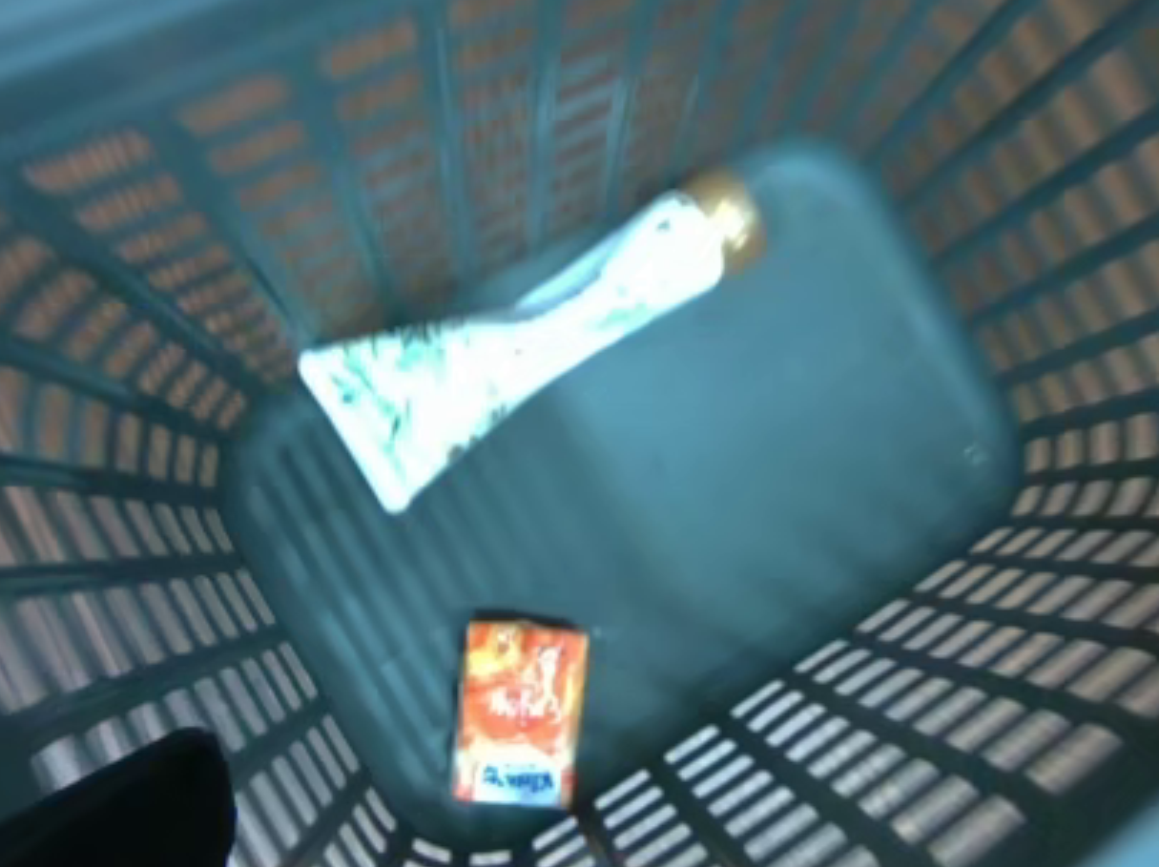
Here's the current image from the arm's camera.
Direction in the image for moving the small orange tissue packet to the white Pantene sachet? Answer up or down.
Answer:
up
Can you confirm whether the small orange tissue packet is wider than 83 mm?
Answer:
no
